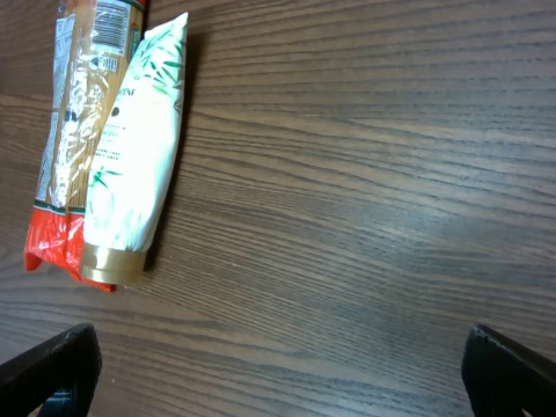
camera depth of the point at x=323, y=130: 0.263 meters.
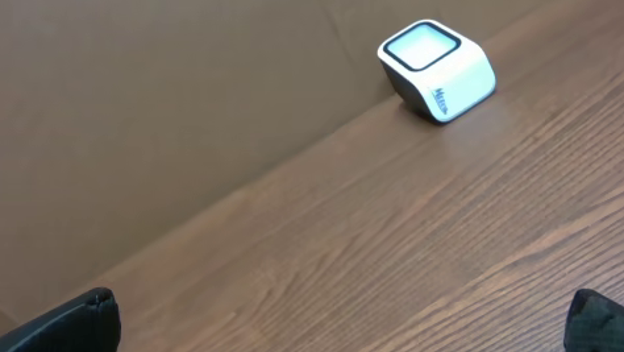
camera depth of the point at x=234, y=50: 0.588 meters.
